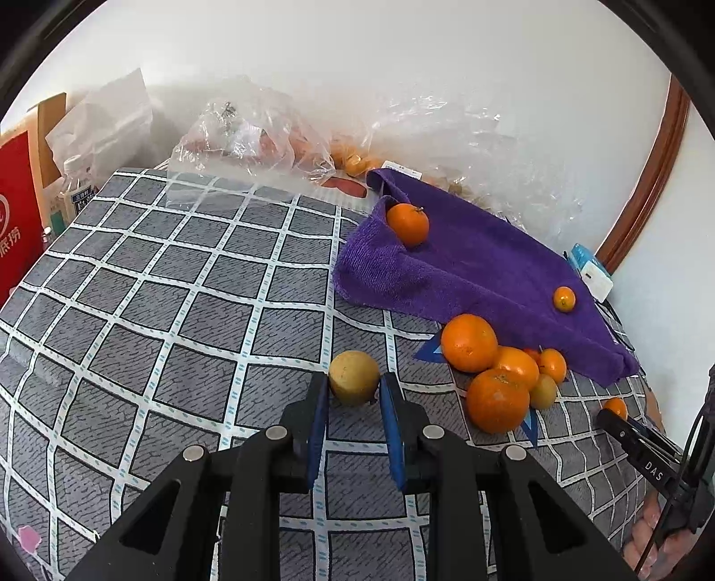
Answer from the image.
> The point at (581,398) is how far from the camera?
0.190 m.
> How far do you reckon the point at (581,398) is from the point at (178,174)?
0.452 m.
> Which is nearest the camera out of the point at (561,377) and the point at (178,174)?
The point at (561,377).
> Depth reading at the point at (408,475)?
0.065 m.
